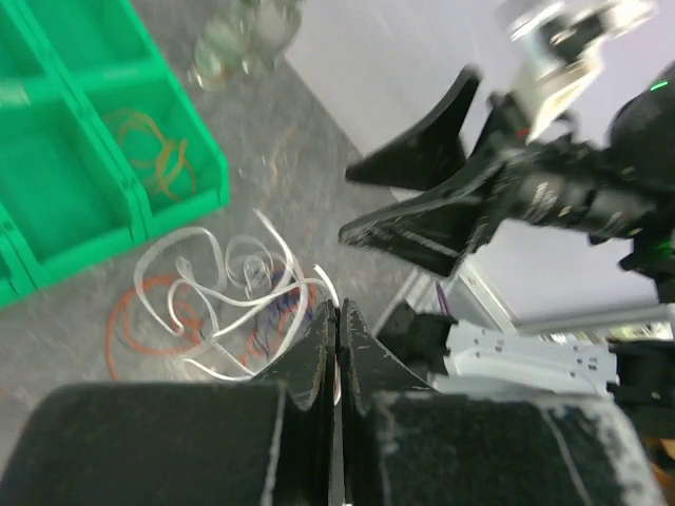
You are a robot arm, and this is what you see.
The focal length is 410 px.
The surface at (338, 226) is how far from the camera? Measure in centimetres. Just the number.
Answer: 70.5
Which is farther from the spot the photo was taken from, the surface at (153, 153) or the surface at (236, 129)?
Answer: surface at (236, 129)
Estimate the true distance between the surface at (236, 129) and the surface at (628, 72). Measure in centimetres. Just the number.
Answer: 54.6
